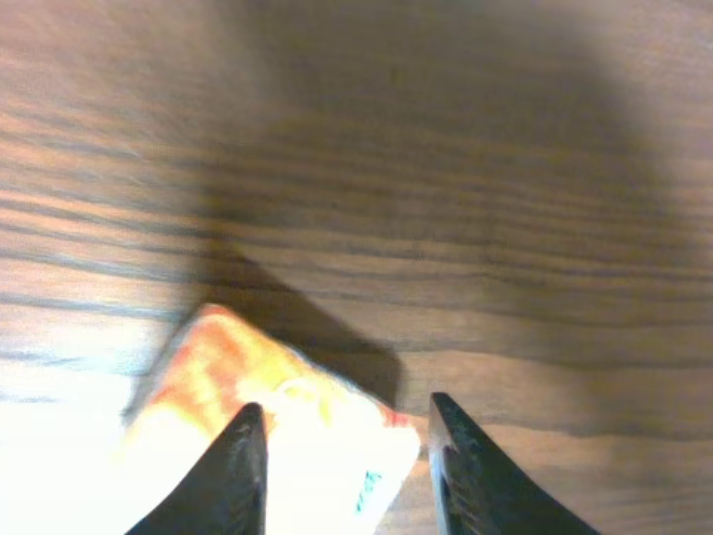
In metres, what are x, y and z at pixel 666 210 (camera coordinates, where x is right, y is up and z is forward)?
(0.123, 0.023, 0.196)

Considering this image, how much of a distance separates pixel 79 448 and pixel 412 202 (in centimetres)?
12.7

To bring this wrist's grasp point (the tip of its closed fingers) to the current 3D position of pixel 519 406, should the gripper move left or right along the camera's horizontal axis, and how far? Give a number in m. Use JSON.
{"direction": "right", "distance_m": 0.064}

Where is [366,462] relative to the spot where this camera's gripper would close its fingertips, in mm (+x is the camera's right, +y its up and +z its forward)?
(7, -20, 40)

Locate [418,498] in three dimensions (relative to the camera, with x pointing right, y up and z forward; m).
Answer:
(0.021, -0.080, 0.168)

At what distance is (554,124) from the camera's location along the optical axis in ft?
0.59

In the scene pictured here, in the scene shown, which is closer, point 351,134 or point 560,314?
point 351,134

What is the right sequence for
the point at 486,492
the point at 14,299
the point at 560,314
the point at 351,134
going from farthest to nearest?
the point at 560,314
the point at 351,134
the point at 14,299
the point at 486,492

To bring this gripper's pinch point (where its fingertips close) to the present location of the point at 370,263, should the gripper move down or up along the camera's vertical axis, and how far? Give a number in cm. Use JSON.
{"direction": "up", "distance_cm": 3.6}

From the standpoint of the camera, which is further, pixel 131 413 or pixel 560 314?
pixel 560 314

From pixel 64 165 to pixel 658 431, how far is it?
9.25 inches

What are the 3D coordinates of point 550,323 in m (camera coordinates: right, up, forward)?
(0.072, -0.021, 0.181)

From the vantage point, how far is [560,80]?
17.9 cm

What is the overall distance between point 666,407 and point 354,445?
0.467 ft

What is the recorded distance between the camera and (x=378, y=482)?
13.7 centimetres

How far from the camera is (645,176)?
192mm

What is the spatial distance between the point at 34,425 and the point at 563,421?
178mm

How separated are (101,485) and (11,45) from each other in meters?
0.13

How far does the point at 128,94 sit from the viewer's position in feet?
0.45

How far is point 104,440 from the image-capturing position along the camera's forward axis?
137 millimetres

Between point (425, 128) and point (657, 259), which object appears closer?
point (425, 128)

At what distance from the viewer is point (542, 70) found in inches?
6.95

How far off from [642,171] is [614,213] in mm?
21

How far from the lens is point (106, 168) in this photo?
135 mm

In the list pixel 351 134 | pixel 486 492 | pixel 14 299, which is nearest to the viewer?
pixel 486 492

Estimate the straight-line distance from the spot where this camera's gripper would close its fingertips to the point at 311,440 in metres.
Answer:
0.04

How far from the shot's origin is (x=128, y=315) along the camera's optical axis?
0.14 metres
